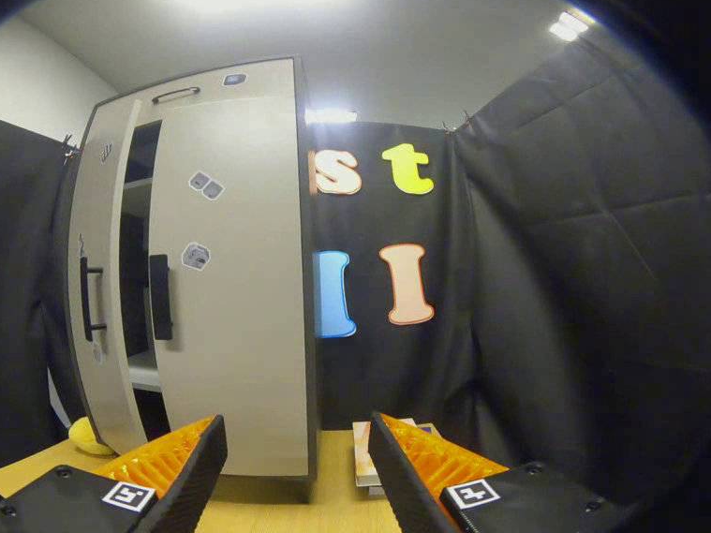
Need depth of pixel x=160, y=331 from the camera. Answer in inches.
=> Around 15.3 inches.
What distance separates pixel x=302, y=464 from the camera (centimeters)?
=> 44.9 centimeters.
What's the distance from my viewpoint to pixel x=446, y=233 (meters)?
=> The camera is 1.143 meters from pixel x=446, y=233.
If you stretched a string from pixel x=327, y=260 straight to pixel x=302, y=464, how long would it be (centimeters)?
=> 65.7 centimeters
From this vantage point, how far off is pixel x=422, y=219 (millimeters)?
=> Somewhere near 1124 millimeters.
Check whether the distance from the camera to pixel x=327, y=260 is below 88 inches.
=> yes
